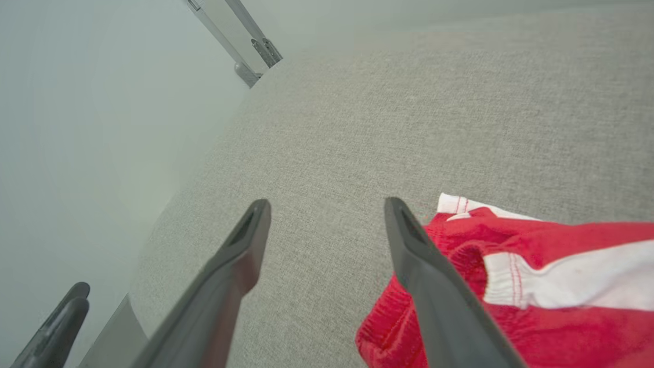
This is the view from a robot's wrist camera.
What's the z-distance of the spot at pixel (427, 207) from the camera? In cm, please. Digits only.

21.8

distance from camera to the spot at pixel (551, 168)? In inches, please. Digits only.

7.8

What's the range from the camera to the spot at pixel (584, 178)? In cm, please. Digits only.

18.3

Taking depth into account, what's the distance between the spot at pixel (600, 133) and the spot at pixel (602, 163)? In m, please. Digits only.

0.025

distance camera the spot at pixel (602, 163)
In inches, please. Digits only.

7.2

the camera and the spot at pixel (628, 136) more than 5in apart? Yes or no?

Yes

